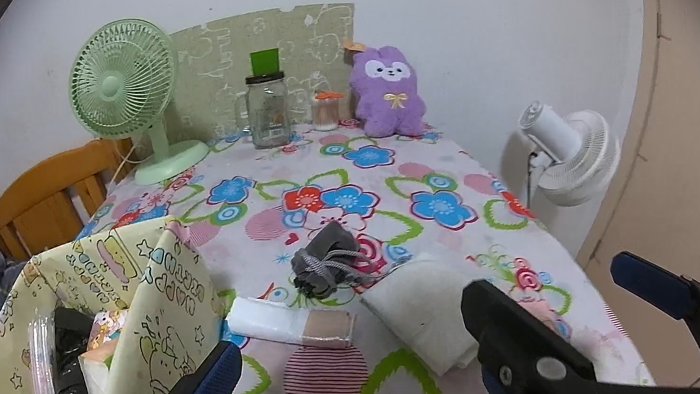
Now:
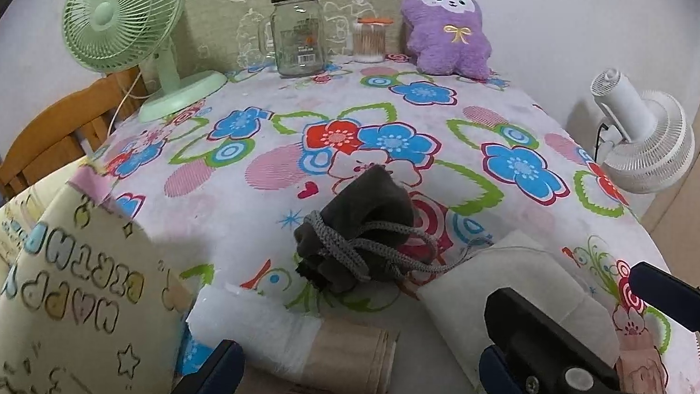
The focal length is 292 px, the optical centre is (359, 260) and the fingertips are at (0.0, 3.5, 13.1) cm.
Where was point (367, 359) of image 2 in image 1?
[337, 327]
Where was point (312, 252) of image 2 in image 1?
[302, 270]
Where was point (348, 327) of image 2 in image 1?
[325, 312]
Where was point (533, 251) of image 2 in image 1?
[434, 258]
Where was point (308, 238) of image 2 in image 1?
[299, 263]
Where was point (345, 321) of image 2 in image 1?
[323, 310]
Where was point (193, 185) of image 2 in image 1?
[205, 239]
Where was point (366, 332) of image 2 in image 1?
[335, 313]
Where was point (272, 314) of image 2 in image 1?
[279, 311]
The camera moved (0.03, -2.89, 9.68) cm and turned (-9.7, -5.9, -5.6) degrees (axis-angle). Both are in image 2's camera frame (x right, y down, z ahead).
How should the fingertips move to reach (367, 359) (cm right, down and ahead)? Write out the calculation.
Same point in image 1: (337, 327)
Lens distortion: small
Without the rotation = (337, 327) rotated by (9.7, 5.9, 5.6) degrees = (363, 275)
Parallax in y = 275 − 359 = -84 px
Pixels from centre = 275 − 260 = 15 px
Depth = (focal length × move down − pixels from centre × move ahead) ÷ parallax = (292 × (-2.89) − 15 × 9.68) ÷ (-84) = (-843.88 − 145.2) ÷ (-84) = -989.08 ÷ (-84) = 11.8 cm
Right of the camera ≈ 0.3 cm
Down from the camera ≈ 4.2 cm
From the fingertips = (right, down, depth) − fingertips = (0.3, 4.2, 11.8) − (0.0, 3.5, 13.1) = (0.3, 0.7, -1.3) cm
Between the fingers? yes
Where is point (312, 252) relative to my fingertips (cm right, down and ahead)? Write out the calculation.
Same point in image 1: (302, 270)
Lens distortion: small
Without the rotation = (302, 270) rotated by (9.7, 5.9, 5.6) degrees = (334, 216)
Parallax in y = 216 − 252 = -36 px
Pixels from centre = 216 − 260 = -44 px
Depth = (focal length × move down − pixels from centre × move ahead) ÷ parallax = (292 × (-2.89) − (-44) × 9.68) ÷ (-36) = (-843.88 − (-425.92)) ÷ (-36) = -417.96 ÷ (-36) = 11.6 cm
Right of the camera = (x − centre x) × depth ÷ focal length = (312 − 359) × 11.6 ÷ 292 = -1.9 cm
Down from the camera = (y − centre y) × depth ÷ focal length = (252 − 260) × 11.6 ÷ 292 = -0.3 cm
From the fingertips = (right, down, depth) − fingertips = (-1.9, -0.3, 11.6) − (0.0, 3.5, 13.1) = (-1.9, -3.8, -1.5) cm
Between the fingers? no
